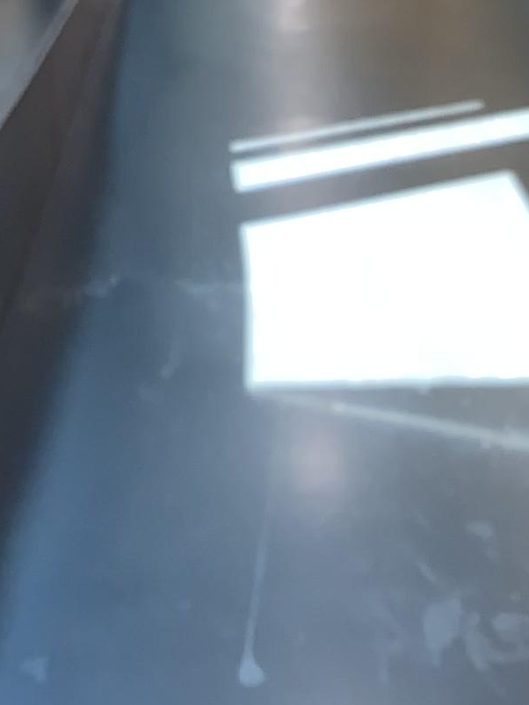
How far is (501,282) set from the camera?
155 inches

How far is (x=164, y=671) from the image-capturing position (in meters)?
2.44

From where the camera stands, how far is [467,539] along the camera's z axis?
279 centimetres

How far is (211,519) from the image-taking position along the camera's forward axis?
9.43 ft

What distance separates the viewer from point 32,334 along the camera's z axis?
3669mm

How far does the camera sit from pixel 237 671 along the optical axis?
8.01 feet

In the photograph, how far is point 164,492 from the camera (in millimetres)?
2970

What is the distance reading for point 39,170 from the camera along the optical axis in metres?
4.40

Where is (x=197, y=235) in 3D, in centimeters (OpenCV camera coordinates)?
(-20, -35, 426)

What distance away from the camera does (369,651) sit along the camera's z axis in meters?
2.48
